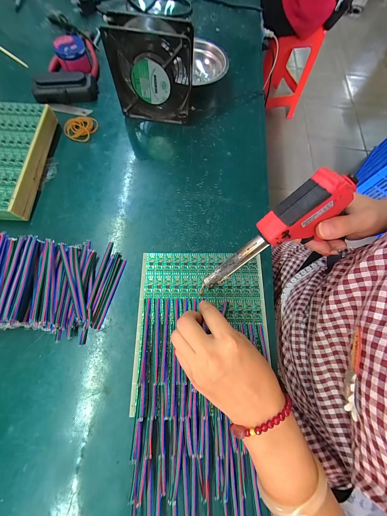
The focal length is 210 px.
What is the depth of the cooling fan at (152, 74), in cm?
32.2
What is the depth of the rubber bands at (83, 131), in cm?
35.0
